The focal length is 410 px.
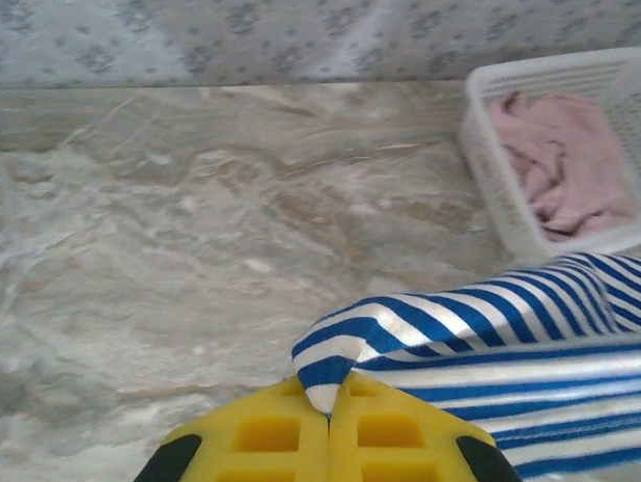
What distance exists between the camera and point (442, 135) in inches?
23.42

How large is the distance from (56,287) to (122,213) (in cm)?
10.4

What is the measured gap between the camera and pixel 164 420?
0.41m

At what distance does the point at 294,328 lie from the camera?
1.535ft

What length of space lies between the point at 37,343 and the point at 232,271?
208 mm

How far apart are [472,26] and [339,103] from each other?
202 millimetres

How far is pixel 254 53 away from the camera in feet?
1.70

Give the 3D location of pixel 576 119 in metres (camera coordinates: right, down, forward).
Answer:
(0.380, -0.180, 0.597)

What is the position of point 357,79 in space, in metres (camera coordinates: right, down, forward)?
(0.054, -0.238, 0.599)

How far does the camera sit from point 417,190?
55.7 cm

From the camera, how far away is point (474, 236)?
55.3 centimetres

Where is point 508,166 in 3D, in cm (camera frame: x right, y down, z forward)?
(21.7, -8.6, 46.6)

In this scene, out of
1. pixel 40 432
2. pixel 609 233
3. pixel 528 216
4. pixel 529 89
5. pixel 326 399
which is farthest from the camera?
pixel 529 89

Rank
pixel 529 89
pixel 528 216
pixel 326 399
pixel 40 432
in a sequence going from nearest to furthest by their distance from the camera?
pixel 326 399 → pixel 40 432 → pixel 528 216 → pixel 529 89

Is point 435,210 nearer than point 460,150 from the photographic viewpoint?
Yes

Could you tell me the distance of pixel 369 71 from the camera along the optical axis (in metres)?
0.59

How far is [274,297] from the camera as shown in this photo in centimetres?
47.4

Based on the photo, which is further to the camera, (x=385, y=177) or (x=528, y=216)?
(x=385, y=177)

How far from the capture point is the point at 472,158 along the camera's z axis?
567 mm

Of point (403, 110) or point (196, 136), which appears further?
point (403, 110)

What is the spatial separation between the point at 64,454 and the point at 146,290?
0.17 meters

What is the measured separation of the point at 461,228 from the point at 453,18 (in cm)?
27.1

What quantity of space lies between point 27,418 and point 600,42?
2.895 ft
